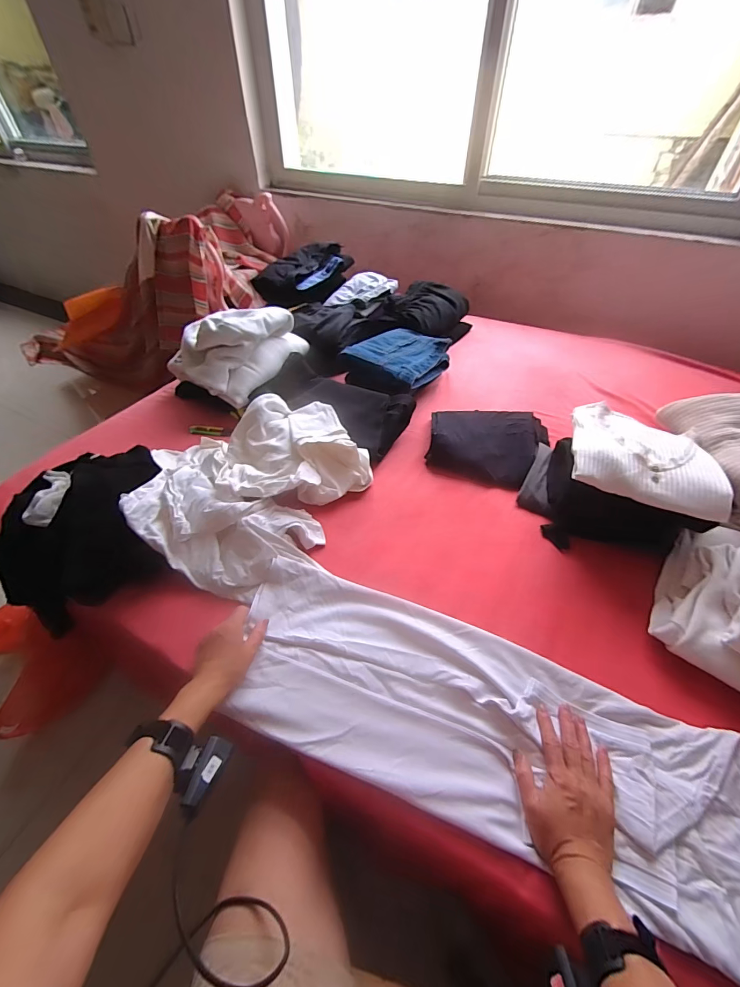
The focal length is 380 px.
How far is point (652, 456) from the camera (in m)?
0.630
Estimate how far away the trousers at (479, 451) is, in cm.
85.4
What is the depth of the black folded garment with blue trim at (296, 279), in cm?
125.0
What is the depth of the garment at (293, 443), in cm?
77.4
